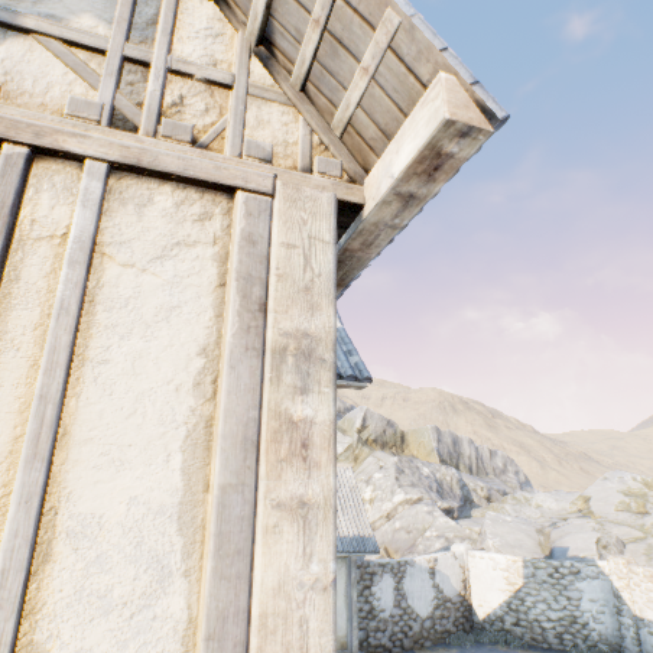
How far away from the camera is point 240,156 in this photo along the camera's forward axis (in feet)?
7.96

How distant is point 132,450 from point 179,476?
0.21 metres

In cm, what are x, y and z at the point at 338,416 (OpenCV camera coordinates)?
(151, 1117, 5771)

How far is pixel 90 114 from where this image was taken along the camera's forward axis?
2.20 meters

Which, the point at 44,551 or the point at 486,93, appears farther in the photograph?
the point at 486,93

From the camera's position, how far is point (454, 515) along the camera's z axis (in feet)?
101

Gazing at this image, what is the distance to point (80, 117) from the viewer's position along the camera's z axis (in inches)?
85.8

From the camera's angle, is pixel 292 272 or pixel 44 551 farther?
pixel 292 272

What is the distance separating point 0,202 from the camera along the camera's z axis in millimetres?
1848

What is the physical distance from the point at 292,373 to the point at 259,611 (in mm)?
927

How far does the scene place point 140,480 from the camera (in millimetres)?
1750

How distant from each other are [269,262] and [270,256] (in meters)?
0.06

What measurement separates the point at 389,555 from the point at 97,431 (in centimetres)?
2715

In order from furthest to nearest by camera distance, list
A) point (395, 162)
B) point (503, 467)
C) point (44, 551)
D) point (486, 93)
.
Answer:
point (503, 467)
point (395, 162)
point (486, 93)
point (44, 551)

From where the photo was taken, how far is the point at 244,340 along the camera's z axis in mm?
2011

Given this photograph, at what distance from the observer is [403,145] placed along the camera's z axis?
2196mm

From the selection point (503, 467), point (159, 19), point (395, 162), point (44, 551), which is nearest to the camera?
point (44, 551)

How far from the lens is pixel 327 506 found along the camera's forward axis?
1951 millimetres

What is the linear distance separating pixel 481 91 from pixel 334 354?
1325 millimetres

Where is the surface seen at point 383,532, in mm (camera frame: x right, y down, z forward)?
(3346, 12065, 27283)

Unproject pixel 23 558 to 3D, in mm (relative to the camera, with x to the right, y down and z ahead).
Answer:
(-995, 760, 1534)

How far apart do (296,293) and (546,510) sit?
31042 millimetres

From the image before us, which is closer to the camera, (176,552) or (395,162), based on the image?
(176,552)
